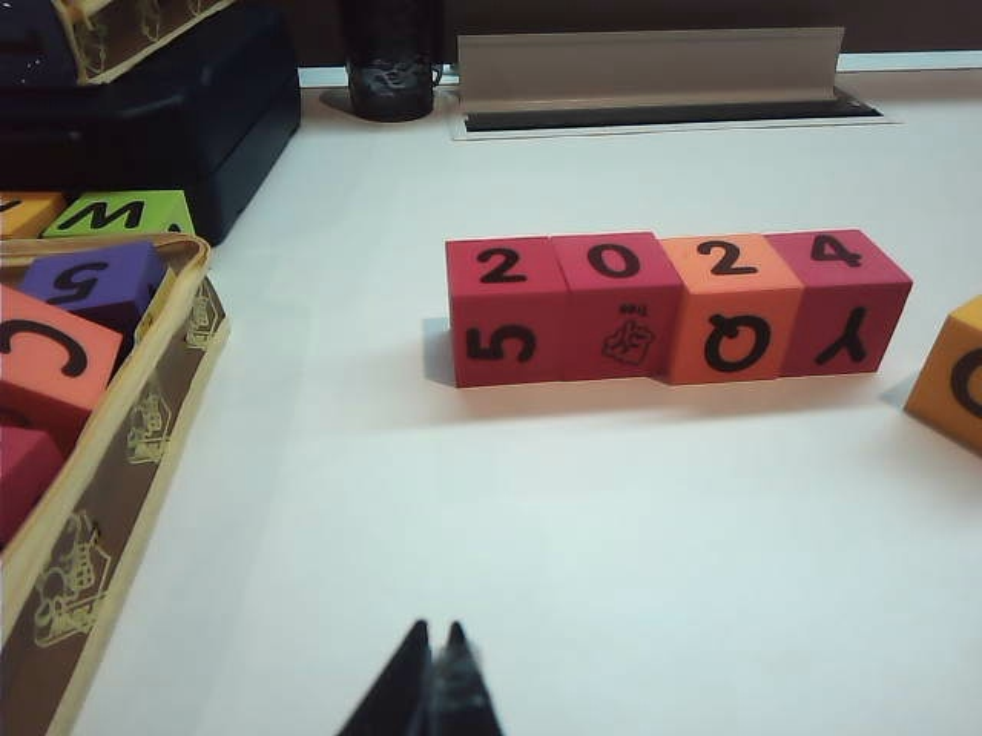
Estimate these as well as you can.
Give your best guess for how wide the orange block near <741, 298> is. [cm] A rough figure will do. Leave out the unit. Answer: 5
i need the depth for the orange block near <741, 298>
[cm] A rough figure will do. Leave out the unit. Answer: 30
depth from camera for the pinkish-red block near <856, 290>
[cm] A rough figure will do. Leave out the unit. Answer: 30
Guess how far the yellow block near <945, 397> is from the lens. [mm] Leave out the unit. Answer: 294
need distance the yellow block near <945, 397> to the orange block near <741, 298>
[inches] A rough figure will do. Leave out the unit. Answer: 4
